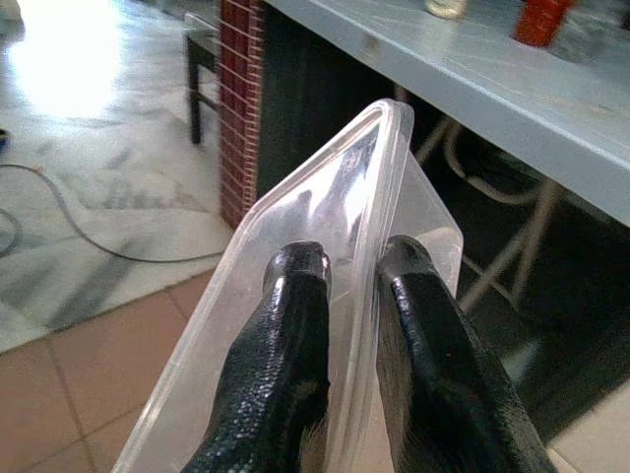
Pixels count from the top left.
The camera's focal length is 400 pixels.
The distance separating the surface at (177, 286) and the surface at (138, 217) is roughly 301mm.
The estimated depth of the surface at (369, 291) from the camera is 92mm.
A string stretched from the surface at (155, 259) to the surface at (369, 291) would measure 1077mm.
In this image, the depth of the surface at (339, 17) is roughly 579mm.
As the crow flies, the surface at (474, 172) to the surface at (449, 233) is 857mm.
